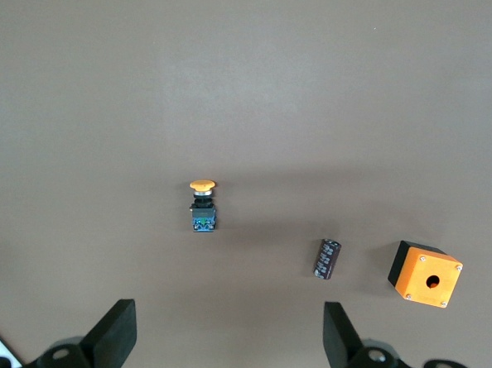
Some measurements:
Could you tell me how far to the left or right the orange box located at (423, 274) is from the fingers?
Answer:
27.5 cm right
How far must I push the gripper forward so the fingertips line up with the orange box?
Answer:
about 31.4 cm
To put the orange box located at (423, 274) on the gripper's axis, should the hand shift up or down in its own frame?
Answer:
down
